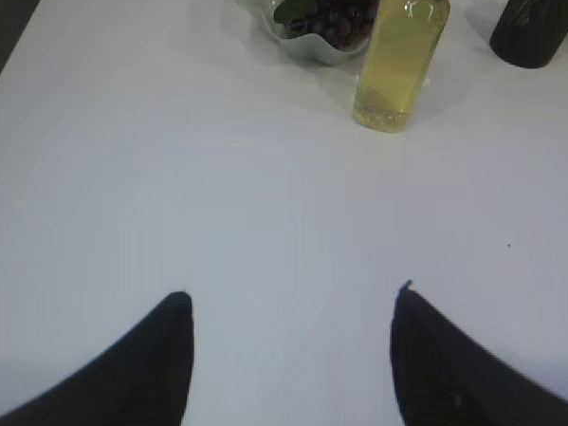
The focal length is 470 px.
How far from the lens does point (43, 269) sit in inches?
14.82

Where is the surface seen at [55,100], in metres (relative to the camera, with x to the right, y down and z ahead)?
(-0.235, -0.116, 0.482)

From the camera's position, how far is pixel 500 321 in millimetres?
379

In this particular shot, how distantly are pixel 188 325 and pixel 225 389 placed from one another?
243 mm

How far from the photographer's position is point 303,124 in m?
0.491

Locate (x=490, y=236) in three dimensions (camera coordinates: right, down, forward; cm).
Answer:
(18.7, 2.1, 42.6)

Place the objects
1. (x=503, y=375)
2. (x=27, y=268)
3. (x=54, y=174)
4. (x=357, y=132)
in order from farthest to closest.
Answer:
1. (x=357, y=132)
2. (x=54, y=174)
3. (x=27, y=268)
4. (x=503, y=375)

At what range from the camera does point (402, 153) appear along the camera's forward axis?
47.7 cm

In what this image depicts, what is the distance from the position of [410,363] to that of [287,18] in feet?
1.554

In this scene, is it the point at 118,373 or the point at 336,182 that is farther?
the point at 336,182

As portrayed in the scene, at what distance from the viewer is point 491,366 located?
0.273 ft

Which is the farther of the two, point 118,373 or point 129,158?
point 129,158

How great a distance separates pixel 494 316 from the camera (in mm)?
382

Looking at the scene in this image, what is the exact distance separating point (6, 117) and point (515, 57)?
22.65 inches

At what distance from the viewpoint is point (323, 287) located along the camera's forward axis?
1.267ft

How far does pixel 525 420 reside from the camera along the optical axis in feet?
0.219

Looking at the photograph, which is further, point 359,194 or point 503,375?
point 359,194

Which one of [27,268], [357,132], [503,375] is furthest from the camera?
[357,132]

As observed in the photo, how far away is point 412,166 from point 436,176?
2.5 cm

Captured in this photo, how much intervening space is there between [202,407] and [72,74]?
376 mm

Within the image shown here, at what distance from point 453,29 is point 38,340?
582 millimetres

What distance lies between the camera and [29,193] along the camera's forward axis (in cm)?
41.6

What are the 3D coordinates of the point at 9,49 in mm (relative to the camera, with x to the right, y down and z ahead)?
(-319, -190, 542)
